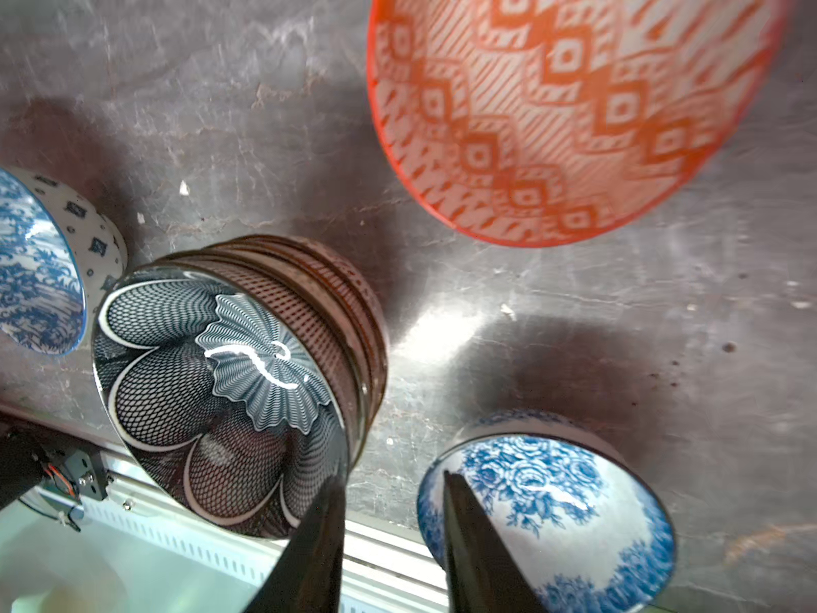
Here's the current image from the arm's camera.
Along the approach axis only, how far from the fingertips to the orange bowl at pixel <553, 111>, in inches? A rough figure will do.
approximately 4 in
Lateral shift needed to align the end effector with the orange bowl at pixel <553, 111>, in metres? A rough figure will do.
right by 0.07 m
